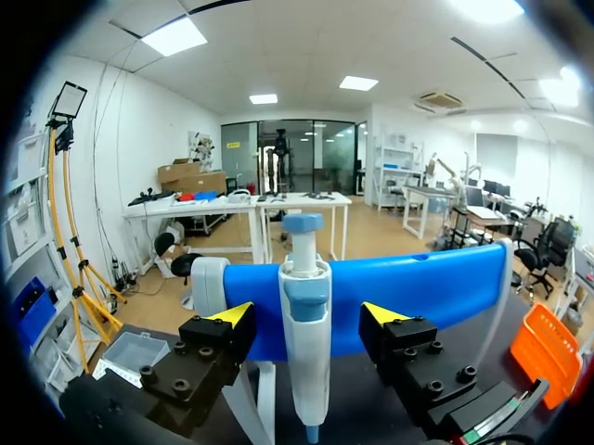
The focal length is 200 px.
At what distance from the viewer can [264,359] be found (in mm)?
113

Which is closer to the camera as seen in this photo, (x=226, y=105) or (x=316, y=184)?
(x=226, y=105)

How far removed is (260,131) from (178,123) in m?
2.755

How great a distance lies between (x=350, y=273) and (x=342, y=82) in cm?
373.4

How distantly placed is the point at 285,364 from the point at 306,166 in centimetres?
560.3

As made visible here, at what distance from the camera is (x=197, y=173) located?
3.163m

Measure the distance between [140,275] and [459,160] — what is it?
23.575 feet

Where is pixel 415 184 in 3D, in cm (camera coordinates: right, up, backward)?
(266.0, 116.4, -423.8)

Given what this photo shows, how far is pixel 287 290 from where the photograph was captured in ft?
0.262

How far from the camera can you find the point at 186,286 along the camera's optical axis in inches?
64.31

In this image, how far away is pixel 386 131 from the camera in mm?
3892

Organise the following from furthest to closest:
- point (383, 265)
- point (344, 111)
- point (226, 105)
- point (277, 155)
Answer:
point (344, 111) > point (226, 105) > point (277, 155) > point (383, 265)

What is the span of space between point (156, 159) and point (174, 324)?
2.466 metres

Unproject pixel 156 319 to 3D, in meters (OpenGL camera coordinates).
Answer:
(-1.258, -0.729, -1.168)

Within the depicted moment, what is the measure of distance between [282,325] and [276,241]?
8.589 ft

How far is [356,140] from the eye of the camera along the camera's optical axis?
5245mm

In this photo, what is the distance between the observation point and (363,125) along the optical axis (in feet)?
16.062

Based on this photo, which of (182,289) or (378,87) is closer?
(182,289)

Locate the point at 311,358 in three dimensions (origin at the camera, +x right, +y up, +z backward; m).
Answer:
(0.002, -0.061, -0.081)

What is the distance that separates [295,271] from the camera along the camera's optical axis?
0.087 metres

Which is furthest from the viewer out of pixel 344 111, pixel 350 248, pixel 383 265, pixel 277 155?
pixel 344 111

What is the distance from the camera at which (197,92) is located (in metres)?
2.589

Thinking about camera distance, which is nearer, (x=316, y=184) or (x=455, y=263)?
(x=455, y=263)
